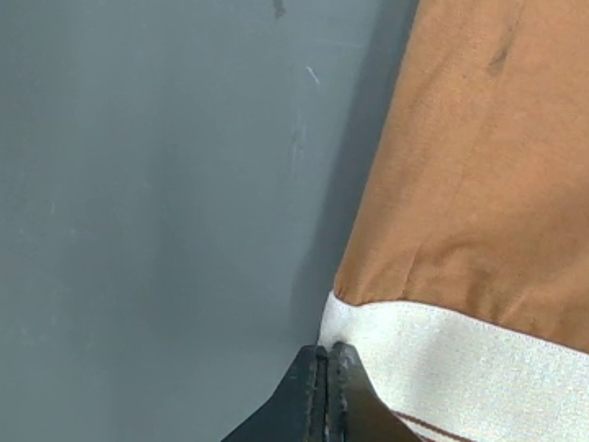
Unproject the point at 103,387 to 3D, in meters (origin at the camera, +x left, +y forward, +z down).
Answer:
(0.045, 0.152, 0.040)

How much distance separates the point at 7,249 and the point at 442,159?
10.2 cm

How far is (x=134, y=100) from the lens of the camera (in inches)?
5.92

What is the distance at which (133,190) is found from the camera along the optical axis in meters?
0.151

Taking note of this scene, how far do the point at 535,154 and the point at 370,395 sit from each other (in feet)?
0.246

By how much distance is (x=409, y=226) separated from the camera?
0.473 feet

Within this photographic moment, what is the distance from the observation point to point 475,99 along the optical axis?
0.481 ft

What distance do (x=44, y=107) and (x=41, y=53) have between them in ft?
0.039

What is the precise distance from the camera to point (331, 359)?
0.131 meters

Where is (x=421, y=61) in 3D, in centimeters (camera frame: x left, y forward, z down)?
(-2.9, 14.6, -3.6)

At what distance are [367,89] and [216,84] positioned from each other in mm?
35

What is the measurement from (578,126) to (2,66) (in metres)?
0.132

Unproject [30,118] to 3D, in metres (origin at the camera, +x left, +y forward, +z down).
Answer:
(0.059, 0.149, -0.023)

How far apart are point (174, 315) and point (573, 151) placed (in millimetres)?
102

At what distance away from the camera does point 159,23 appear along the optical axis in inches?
5.92

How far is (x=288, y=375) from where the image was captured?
119 mm

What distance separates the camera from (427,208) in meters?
0.145

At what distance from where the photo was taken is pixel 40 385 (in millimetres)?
151
